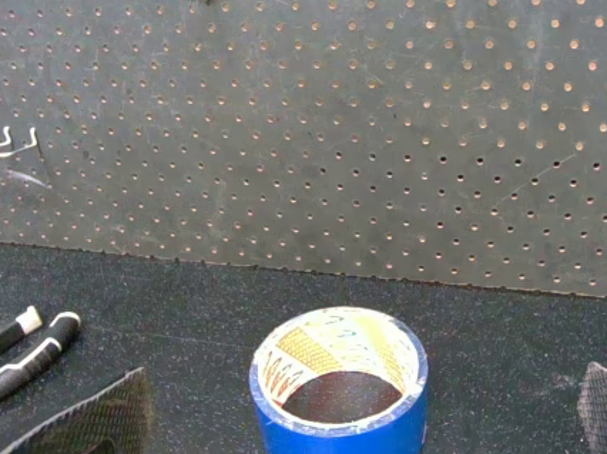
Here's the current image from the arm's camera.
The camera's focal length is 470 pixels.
Looking down the gripper's axis, the fingertips are behind the tape roll at pixel (342,355) by 15 centimetres.
In the photo, the tape roll at pixel (342,355) is found to the left of the gripper.
Measured sideways from the fingers, the position of the pegboard at pixel (545,131) is 12 centimetres to the right.
The along-axis distance from the fingertips to the pegboard at pixel (545,131) works out to 24 centimetres.
